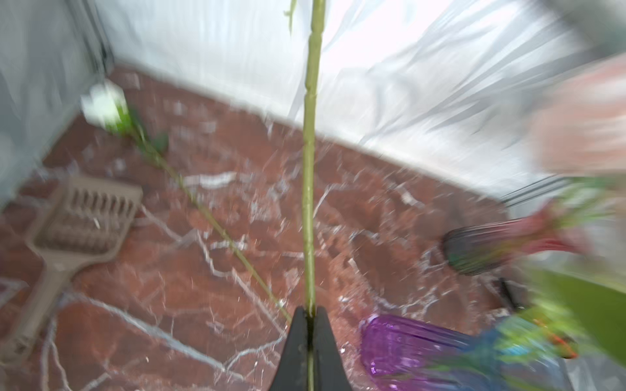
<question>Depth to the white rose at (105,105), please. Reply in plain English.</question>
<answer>Its depth is about 327 millimetres.</answer>
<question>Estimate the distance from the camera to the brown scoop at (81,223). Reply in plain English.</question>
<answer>It's about 295 millimetres away.</answer>
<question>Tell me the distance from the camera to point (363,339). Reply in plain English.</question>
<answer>Around 373 millimetres.</answer>
